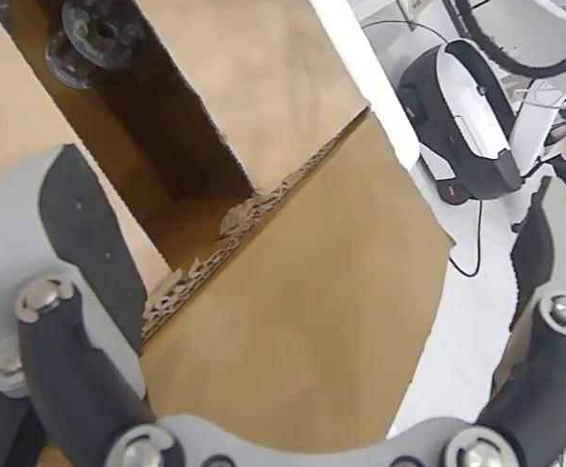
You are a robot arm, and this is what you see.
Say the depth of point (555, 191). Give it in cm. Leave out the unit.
10.5

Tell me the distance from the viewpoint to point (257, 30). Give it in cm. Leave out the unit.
24.9

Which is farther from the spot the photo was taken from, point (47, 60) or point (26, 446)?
point (47, 60)

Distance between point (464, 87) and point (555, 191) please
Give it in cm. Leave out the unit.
190.1

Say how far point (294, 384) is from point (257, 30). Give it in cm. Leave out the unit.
18.7

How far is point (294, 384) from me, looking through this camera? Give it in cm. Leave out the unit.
21.1

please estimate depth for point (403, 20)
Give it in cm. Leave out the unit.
214.7

